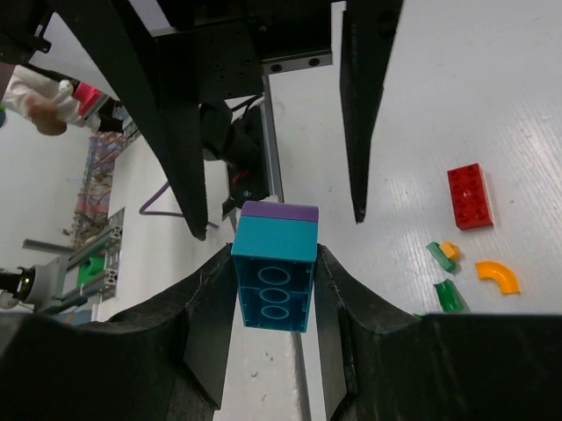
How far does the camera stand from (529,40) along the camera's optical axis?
1.234 feet

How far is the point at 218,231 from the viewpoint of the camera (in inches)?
24.88

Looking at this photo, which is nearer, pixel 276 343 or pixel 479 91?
pixel 479 91

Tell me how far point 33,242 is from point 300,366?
1.870 m

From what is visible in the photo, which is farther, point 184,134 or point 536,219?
point 536,219

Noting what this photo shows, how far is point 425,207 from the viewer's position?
395mm

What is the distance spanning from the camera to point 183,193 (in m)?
0.150

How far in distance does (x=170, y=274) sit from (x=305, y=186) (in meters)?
0.354

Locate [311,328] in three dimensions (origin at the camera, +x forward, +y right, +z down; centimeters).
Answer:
(44.4, 3.0, 15.4)

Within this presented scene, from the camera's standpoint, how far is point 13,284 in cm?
92.3

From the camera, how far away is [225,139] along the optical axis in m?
0.539

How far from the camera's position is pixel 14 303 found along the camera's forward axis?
0.948m

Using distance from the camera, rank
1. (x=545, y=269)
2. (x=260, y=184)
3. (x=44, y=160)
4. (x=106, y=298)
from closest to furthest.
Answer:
(x=545, y=269) → (x=260, y=184) → (x=106, y=298) → (x=44, y=160)

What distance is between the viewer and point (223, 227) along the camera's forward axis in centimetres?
62.5

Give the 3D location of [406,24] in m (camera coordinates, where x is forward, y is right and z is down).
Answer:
(0.494, 0.170, -0.266)

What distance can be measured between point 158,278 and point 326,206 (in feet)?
1.388

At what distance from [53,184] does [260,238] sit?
7.886ft
